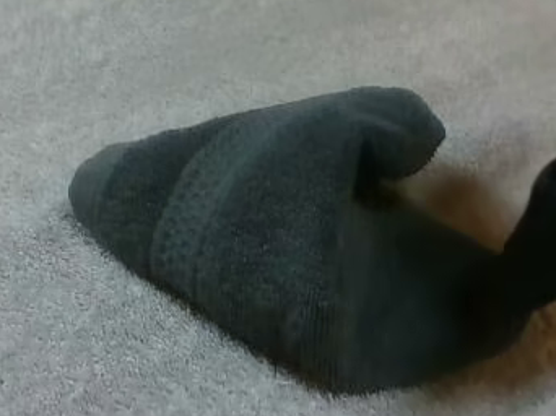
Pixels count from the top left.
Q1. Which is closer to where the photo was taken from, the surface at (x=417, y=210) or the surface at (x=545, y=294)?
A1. the surface at (x=545, y=294)

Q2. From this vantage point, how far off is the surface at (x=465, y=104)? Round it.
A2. 0.53 m

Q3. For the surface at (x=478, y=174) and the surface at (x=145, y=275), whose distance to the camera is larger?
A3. the surface at (x=478, y=174)

